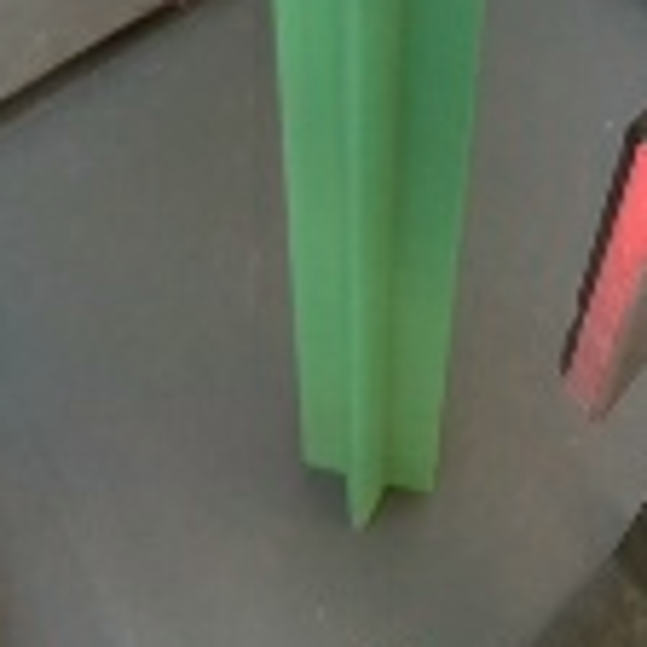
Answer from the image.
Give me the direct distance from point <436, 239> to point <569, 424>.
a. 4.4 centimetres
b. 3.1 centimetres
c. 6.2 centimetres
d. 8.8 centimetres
d
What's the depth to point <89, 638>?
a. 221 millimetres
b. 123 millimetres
a
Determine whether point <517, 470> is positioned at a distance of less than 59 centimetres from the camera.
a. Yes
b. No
a
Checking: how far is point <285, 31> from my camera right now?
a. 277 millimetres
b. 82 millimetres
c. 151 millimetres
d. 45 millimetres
c
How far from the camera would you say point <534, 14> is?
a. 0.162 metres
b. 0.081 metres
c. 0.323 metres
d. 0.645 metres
c
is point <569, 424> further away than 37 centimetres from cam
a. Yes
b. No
b
